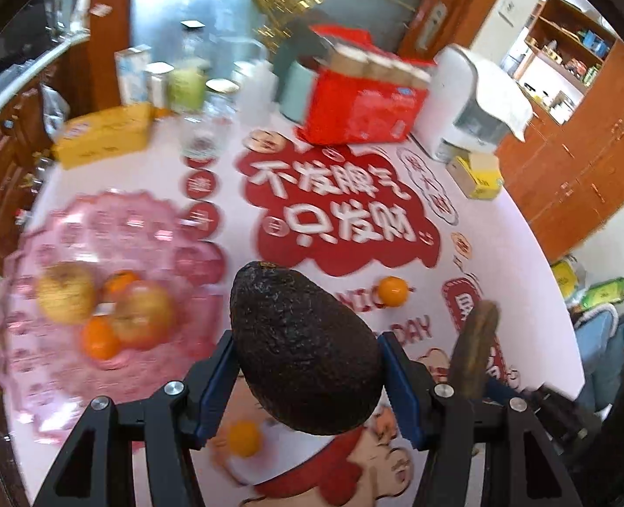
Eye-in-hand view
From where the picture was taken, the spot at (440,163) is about 60.2 cm away.
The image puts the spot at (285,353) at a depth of 8.7 cm.
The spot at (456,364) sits 15.2 cm from the camera.
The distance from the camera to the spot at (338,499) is 19.4 cm.
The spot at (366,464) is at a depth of 22.3 cm.
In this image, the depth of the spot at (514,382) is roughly 32.8 cm.
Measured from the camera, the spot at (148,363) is 21.9 cm away.
